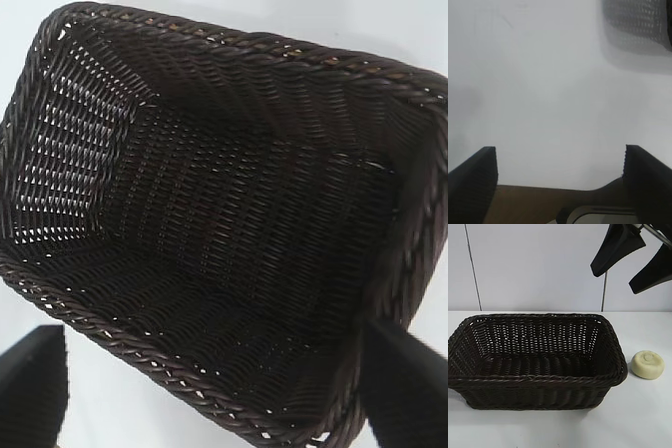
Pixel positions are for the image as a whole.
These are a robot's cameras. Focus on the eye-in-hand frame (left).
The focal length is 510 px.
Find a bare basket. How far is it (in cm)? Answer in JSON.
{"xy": [221, 250], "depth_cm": 36.7}
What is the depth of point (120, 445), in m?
0.392
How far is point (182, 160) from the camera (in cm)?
39.5
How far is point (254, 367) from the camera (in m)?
0.286
